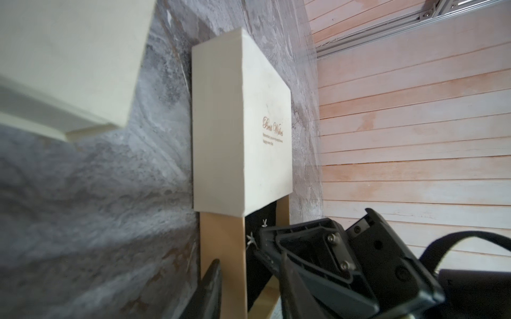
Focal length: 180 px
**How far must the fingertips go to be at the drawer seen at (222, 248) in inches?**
0.7

